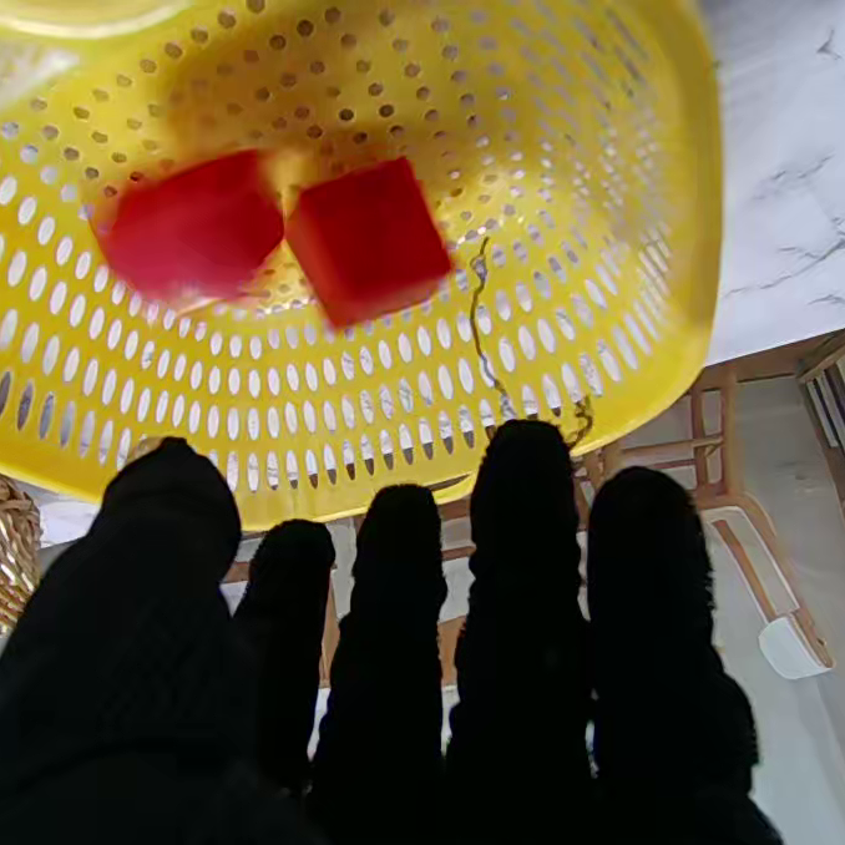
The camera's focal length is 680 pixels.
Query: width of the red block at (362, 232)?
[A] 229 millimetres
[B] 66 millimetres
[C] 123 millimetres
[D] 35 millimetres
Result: D
